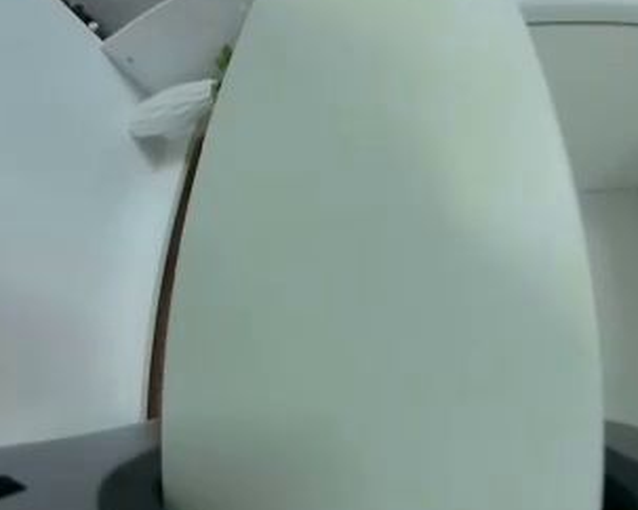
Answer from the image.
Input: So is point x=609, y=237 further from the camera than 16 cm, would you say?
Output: Yes
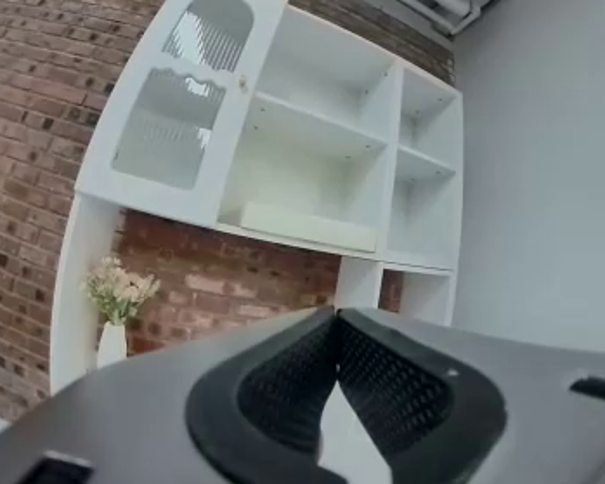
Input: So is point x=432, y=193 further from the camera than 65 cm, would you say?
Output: Yes
